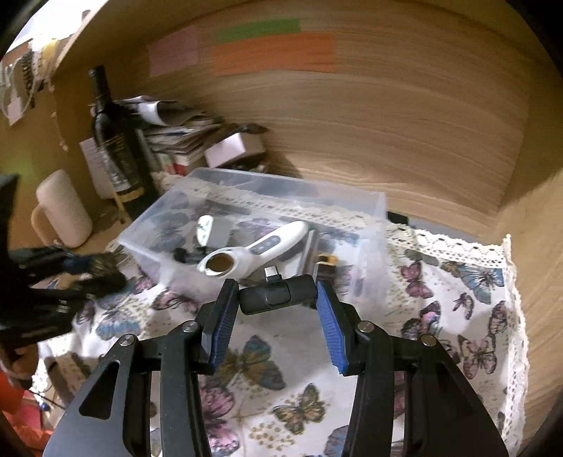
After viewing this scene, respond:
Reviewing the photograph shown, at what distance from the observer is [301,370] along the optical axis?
0.534 feet

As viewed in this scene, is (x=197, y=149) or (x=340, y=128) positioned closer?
(x=340, y=128)

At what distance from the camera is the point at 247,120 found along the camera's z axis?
0.337 m

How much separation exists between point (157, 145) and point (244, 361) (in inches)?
12.72

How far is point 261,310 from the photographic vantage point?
0.117 meters

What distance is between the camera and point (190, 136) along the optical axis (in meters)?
0.288

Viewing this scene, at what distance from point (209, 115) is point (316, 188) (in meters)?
0.266

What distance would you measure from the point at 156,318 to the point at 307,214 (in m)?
0.241

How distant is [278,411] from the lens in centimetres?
13.5

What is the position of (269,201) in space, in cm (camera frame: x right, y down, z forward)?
(-1.0, -4.5, 31.3)

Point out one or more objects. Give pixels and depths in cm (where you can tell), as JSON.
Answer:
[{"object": "white mug", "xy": [63, 207]}, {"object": "orange sleeve", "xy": [9, 389]}, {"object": "clear plastic box", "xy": [366, 207]}, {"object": "dark wine bottle", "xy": [116, 151], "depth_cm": 24.9}]

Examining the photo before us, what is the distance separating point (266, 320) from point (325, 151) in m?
0.262

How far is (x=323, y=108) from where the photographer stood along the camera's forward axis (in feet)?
0.905

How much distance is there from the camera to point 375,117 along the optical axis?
0.828ft

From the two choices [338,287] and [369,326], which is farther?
[338,287]

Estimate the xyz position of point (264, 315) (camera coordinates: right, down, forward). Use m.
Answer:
(-0.011, 0.082, 0.205)

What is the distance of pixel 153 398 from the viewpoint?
5.32 inches

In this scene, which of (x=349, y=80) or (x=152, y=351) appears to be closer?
(x=152, y=351)
